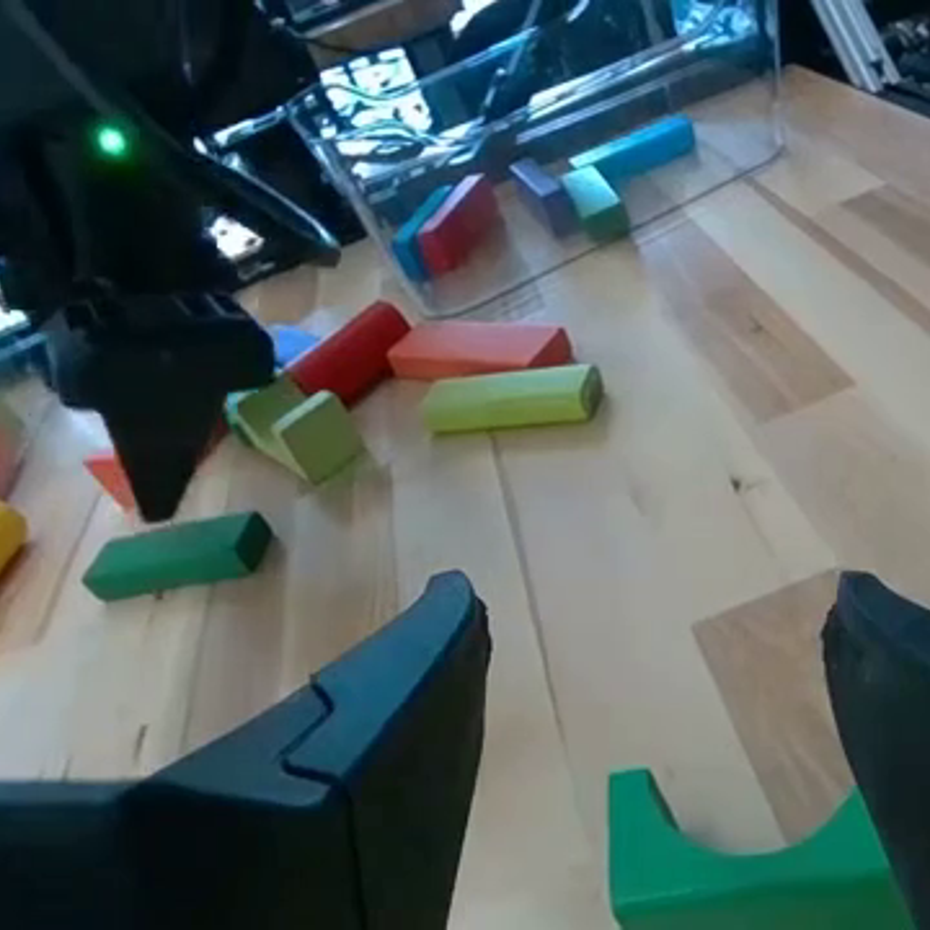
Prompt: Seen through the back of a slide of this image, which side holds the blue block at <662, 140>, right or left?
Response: left

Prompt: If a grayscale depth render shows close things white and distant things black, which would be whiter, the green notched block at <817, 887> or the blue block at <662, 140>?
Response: the green notched block

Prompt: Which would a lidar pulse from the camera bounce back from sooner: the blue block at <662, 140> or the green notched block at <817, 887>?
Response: the green notched block

